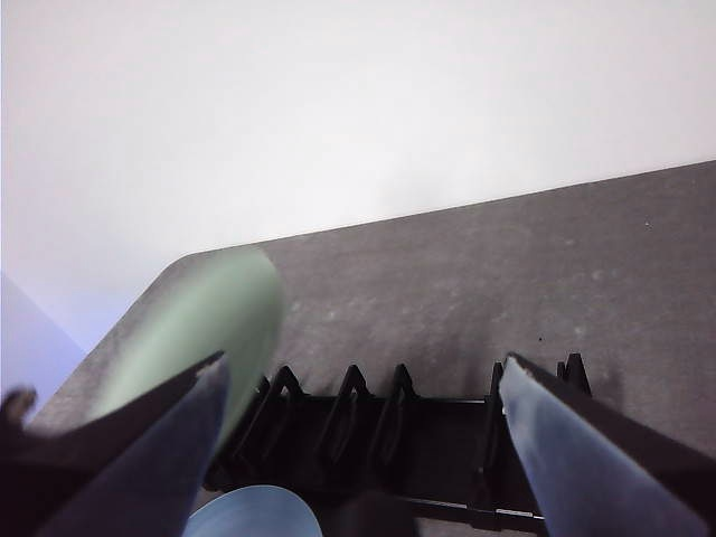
Determine the axial distance between the fingertips and the green plate located at column 213, row 319. Roughly is fine. Write numbers in words.
Twenty-five centimetres
How far should the hand move laterally to line up with the green plate located at column 213, row 319? Roughly is fine. Write numbers in words.
Left by twelve centimetres
